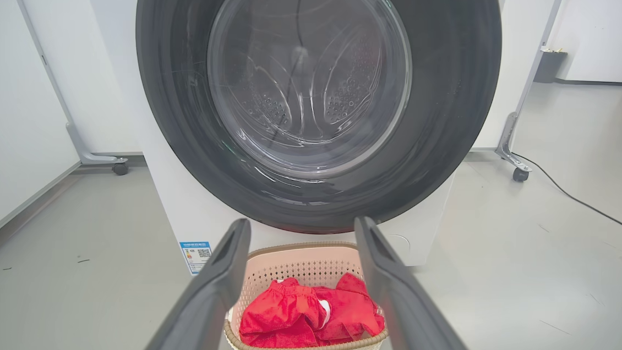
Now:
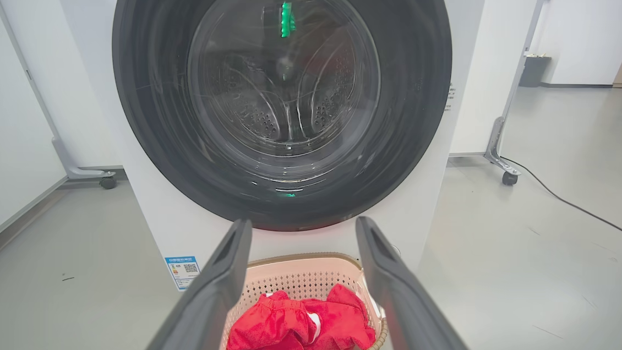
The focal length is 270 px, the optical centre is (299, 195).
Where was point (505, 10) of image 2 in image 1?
[523, 3]
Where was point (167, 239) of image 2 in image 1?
[182, 224]
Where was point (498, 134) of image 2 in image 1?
[510, 129]
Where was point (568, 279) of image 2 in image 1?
[576, 277]
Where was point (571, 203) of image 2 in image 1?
[581, 202]
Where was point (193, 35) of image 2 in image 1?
[214, 23]
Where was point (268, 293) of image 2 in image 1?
[279, 279]
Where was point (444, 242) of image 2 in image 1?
[452, 236]
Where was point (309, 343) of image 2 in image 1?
[319, 328]
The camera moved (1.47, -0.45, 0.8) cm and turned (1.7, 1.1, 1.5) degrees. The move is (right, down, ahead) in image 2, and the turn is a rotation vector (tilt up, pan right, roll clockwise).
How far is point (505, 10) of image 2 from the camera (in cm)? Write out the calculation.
Same point in image 1: (523, 3)
Lens distortion: too large to triangulate
Depth ~ 85.1 cm
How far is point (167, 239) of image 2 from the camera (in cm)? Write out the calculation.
Same point in image 1: (182, 224)
Lens distortion: small
Without the rotation = (182, 224) rotated by (-1.7, -1.1, -1.5) degrees = (176, 236)
Parallax in x = 176 - 167 = 9 px, too small to triangulate
Depth ~ 56.2 cm
